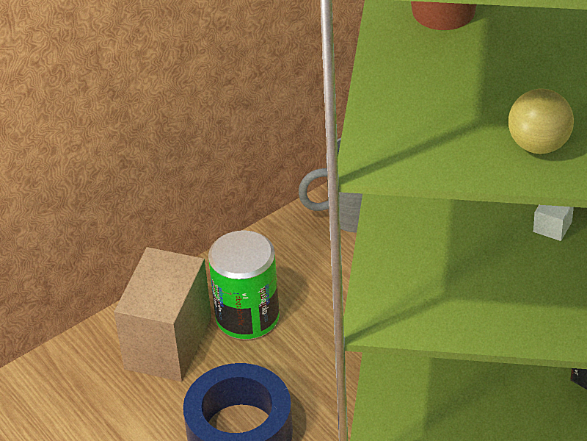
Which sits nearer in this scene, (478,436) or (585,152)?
(585,152)

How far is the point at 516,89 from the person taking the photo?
1566 millimetres

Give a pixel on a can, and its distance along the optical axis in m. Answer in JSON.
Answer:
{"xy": [244, 284], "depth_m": 1.876}

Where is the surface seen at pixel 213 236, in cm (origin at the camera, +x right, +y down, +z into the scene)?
(-10.8, 2.1, 232.0)

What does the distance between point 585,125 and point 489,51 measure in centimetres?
13.3

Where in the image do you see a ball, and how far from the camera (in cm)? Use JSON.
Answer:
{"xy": [541, 120], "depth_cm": 146.4}

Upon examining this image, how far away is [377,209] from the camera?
176.7 centimetres

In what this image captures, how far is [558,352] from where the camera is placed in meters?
1.622

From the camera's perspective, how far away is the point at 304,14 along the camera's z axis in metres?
2.179

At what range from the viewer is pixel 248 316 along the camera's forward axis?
1914 millimetres

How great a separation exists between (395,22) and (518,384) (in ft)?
1.510

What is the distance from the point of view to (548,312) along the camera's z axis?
1659 mm

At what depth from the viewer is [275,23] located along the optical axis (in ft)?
7.071

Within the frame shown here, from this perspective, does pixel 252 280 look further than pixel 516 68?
Yes

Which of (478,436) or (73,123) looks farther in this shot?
(73,123)

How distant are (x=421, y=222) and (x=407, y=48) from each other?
21.6 centimetres

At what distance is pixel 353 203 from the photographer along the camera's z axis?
6.641 ft

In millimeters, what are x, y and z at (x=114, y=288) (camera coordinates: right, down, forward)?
(-236, 90, 2251)

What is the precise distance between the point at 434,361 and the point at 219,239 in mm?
275
